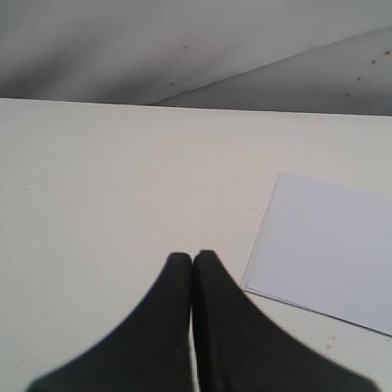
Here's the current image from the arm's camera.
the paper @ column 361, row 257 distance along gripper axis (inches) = 10.6
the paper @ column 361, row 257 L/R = right
